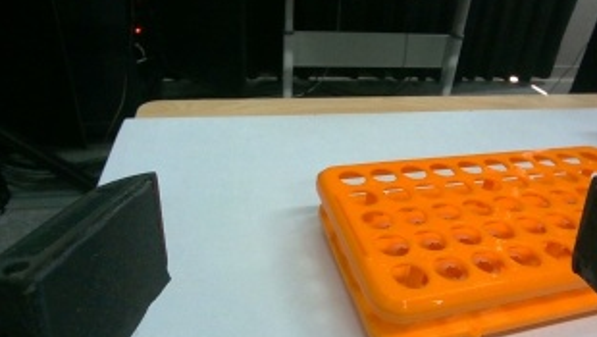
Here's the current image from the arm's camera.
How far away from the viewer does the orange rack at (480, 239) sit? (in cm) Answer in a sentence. The orange rack at (480, 239) sits 22.8 cm from the camera.
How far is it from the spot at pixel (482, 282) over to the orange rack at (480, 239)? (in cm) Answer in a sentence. The direct distance between the spot at pixel (482, 282) and the orange rack at (480, 239) works out to 3.5 cm.
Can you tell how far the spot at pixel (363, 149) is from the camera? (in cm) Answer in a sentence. The spot at pixel (363, 149) has a depth from the camera of 41.1 cm.
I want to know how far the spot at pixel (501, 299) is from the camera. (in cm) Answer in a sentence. The camera sees the spot at pixel (501, 299) at a depth of 20.0 cm.
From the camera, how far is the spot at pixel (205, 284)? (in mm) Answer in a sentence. In camera coordinates, the spot at pixel (205, 284) has a depth of 258 mm.
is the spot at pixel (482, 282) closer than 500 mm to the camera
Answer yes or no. Yes.
